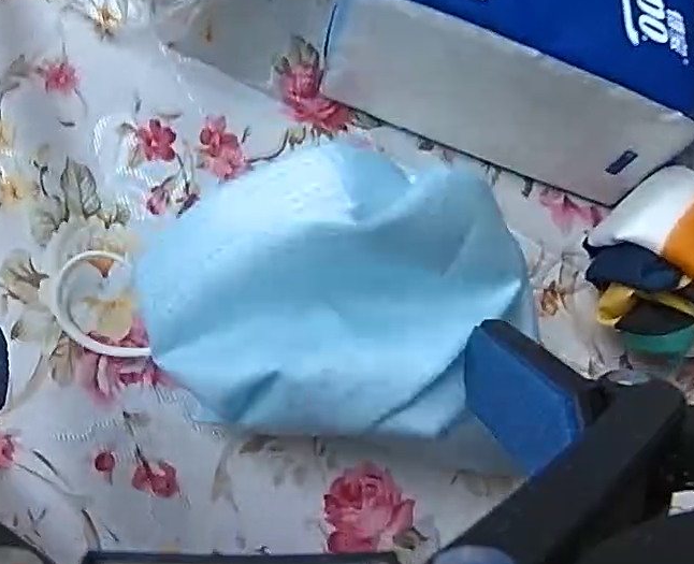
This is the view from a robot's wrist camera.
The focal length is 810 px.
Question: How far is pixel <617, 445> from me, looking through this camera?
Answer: 8.6 centimetres

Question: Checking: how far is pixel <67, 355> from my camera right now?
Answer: 17.9 centimetres

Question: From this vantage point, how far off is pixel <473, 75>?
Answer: 18.4 centimetres

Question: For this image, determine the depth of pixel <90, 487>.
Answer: 17.4 centimetres

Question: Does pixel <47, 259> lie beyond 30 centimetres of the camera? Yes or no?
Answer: No

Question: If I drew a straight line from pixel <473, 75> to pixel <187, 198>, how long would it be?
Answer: 7.6 centimetres

